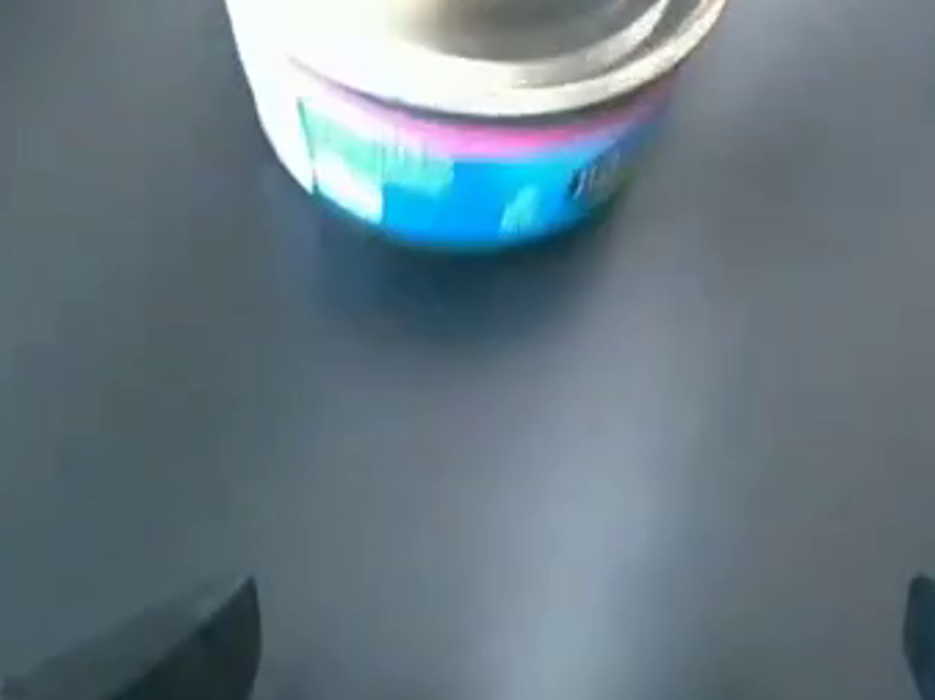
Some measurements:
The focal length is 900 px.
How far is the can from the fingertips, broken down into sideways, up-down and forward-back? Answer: 16 millimeters left, 64 millimeters up, 42 millimeters forward
